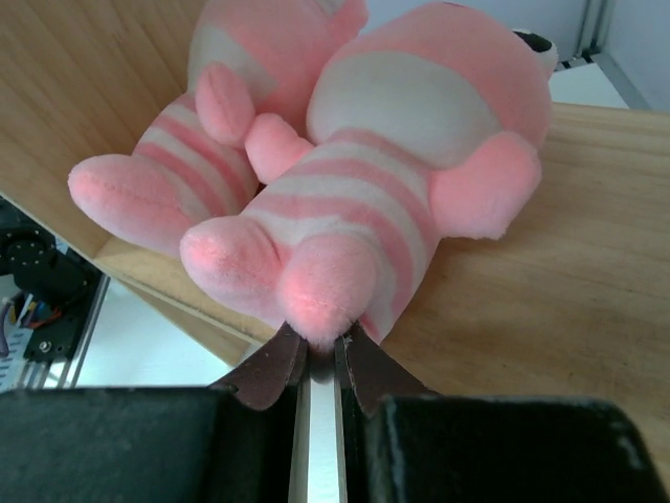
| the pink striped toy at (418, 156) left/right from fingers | right: 3.7 cm |
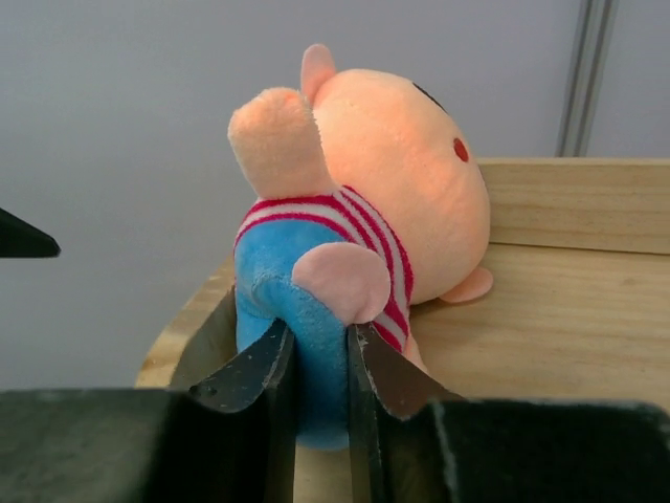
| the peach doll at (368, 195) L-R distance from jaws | right: 1.7 cm |
